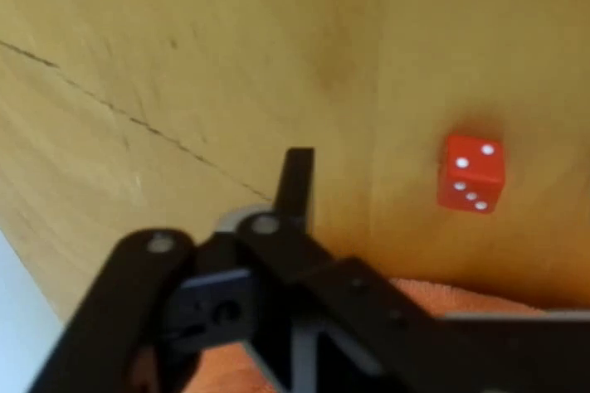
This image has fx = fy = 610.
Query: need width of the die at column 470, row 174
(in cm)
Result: 2 centimetres
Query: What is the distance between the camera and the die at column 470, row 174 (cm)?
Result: 17 centimetres
